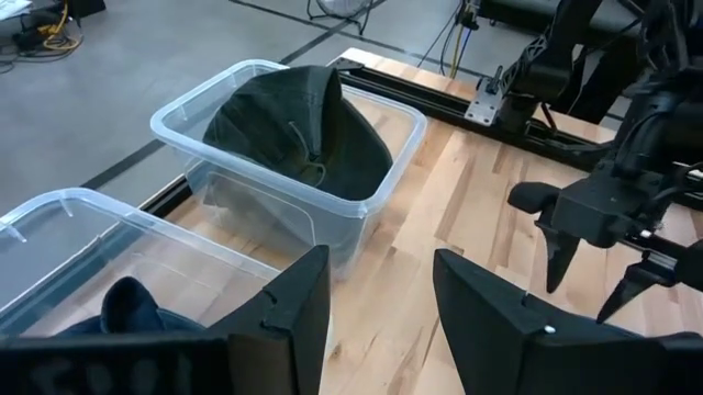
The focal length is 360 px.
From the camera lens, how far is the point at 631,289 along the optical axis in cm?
31.2

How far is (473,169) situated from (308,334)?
2.001ft

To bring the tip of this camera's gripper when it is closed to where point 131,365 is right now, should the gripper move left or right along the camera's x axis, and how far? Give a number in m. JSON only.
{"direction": "left", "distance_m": 0.033}

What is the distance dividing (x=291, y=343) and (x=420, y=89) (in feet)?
2.56

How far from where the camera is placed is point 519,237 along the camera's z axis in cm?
52.7

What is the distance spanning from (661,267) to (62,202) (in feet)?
1.82

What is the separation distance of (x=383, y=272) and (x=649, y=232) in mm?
273

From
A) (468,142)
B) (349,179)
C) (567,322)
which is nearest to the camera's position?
(567,322)

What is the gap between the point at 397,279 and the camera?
1.479 ft

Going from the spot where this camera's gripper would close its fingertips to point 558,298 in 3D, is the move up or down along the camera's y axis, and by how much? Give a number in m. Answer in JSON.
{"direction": "down", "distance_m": 0.108}

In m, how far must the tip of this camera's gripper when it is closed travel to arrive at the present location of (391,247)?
0.38

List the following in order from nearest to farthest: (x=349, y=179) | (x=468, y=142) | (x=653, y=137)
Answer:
(x=653, y=137) → (x=349, y=179) → (x=468, y=142)

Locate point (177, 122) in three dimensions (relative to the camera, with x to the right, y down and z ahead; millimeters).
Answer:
(-210, -93, 419)

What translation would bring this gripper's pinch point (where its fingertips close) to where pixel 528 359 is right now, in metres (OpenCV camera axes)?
(0.019, 0.008, -0.050)

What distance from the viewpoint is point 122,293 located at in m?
0.33

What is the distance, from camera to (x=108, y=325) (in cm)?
31.0

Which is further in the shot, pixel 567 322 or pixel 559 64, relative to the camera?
pixel 559 64

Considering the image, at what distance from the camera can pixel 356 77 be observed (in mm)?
807

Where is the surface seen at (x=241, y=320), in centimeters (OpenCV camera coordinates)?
(-2.0, 2.1, 6.3)

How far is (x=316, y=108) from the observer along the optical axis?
428 millimetres

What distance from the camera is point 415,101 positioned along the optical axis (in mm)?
736

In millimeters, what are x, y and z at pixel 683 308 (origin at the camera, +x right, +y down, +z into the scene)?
(443, 145, 475)

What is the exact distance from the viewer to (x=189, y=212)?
1.593 ft

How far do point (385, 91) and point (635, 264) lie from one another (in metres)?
0.57

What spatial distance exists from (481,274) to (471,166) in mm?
591

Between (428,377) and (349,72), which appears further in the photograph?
(349,72)

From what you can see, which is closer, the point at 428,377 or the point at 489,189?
the point at 428,377
